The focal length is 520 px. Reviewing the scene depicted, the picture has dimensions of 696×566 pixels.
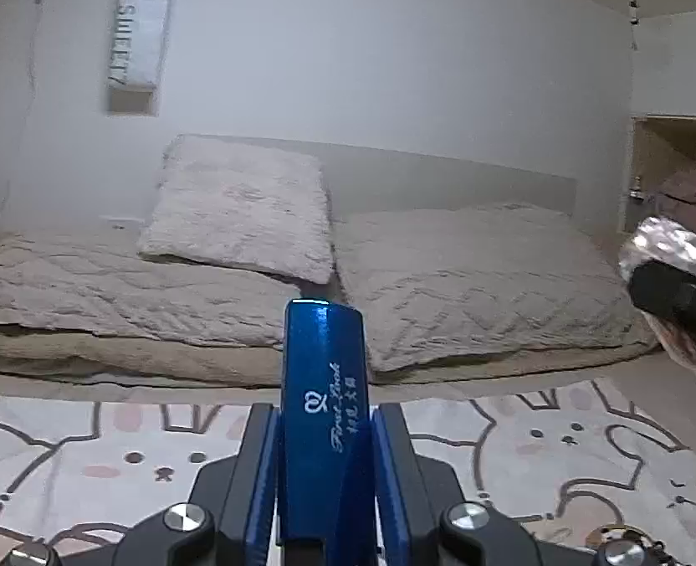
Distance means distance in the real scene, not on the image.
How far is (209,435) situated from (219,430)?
0.019m

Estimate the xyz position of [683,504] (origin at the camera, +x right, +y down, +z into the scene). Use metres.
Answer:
(0.475, 0.305, 0.558)

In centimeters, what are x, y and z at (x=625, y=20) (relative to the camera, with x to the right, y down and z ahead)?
(93.5, -86.9, 136.9)

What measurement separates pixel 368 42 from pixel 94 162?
736 millimetres

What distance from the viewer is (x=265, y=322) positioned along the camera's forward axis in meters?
0.889

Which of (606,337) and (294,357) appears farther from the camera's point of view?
(606,337)

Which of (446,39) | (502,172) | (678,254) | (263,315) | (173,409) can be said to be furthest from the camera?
(502,172)

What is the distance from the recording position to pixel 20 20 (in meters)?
0.942

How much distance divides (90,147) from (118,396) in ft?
2.182

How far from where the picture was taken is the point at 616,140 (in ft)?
4.818

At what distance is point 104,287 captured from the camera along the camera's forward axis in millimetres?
813

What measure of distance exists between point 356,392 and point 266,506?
4.3cm

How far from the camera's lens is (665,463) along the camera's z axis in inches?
25.76

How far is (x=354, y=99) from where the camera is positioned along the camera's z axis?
122.3 centimetres

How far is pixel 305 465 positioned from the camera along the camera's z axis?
108 millimetres

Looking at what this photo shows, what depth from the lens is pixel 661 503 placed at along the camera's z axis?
56.0cm

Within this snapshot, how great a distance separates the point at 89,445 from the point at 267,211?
57.2 cm

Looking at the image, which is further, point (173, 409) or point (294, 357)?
point (173, 409)

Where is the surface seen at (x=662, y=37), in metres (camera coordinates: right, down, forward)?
(1.007, -0.773, 1.267)

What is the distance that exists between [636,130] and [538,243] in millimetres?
709

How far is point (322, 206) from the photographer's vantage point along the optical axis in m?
1.091

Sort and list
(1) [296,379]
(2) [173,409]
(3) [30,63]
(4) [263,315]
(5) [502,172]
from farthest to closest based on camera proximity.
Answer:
(5) [502,172], (3) [30,63], (4) [263,315], (2) [173,409], (1) [296,379]

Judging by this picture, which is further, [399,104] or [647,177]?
[647,177]
